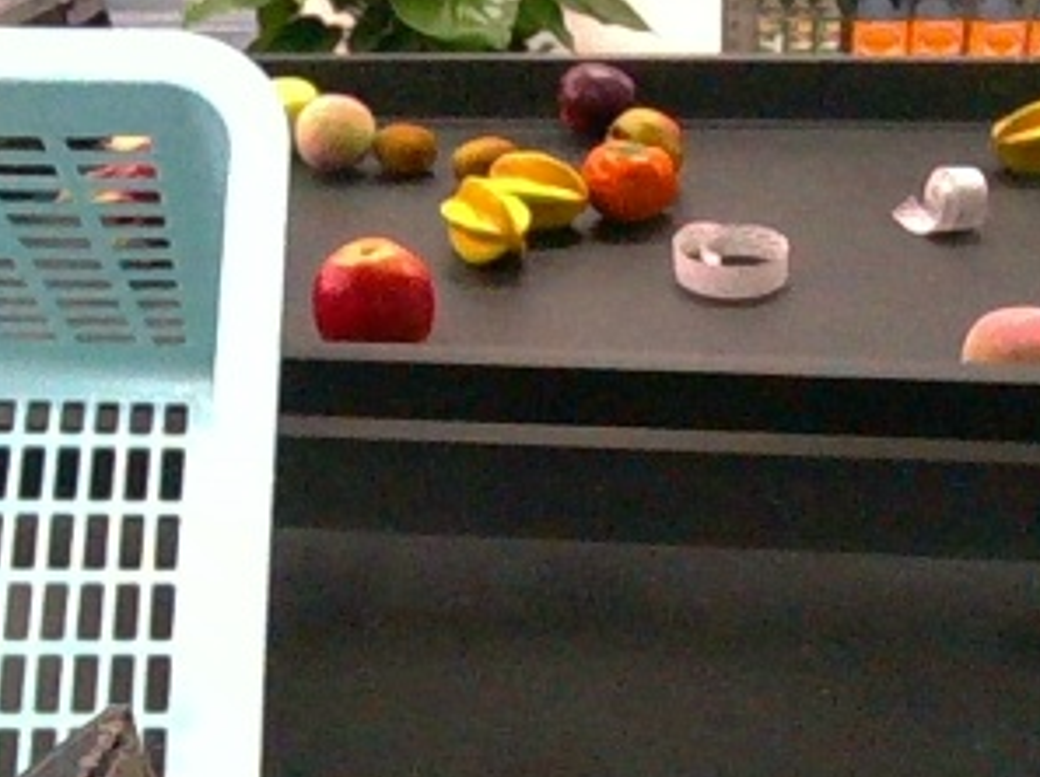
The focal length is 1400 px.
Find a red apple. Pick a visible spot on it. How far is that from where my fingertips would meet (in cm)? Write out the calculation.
Where the fingertips would meet: pixel (689, 742), depth ≈ 10.0 cm
Red apple: pixel (376, 292), depth ≈ 102.3 cm
Forward = object depth - fingertip depth = 102.3 - 10.0 = 92.3 cm
Right of the fingertips ≈ -15.7 cm
Down from the fingertips ≈ -12.3 cm
Distance = √(forward² + right² + down²) = √(92.3² + (-15.7)² + (-12.3)²) = 94.4 cm
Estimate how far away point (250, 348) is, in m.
0.348
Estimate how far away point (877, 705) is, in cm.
72.2
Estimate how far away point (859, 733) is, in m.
0.705
